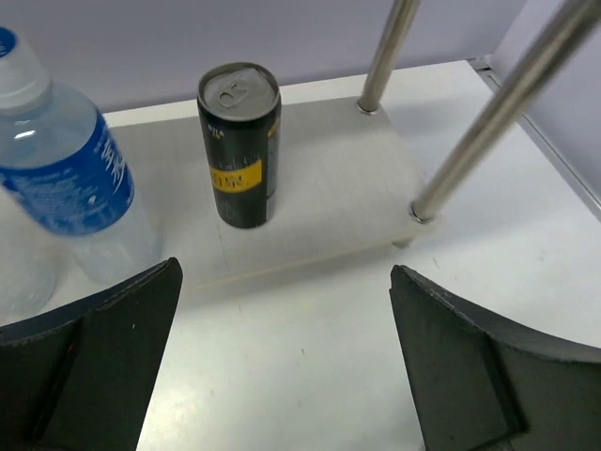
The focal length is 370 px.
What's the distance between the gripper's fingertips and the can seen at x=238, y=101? 13.6 cm
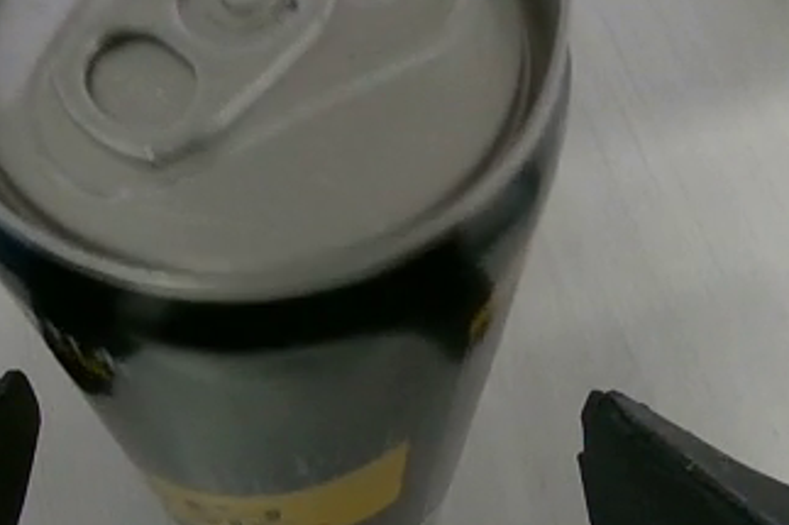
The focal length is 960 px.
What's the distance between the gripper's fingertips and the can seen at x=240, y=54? 8.2 cm
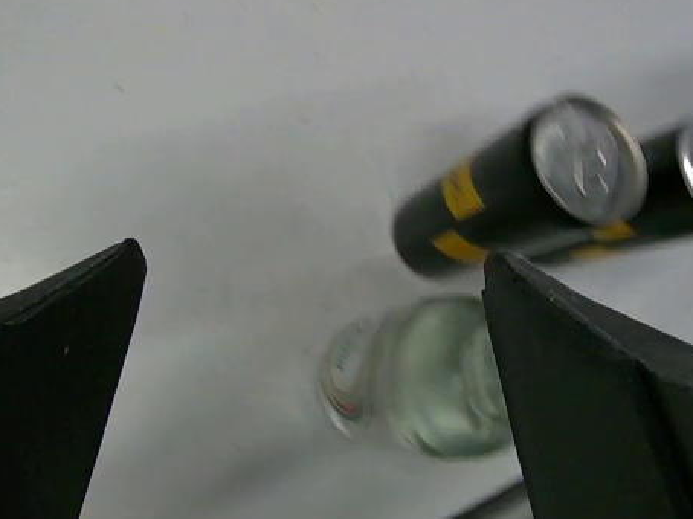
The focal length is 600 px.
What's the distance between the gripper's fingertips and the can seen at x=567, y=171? 13.6 cm
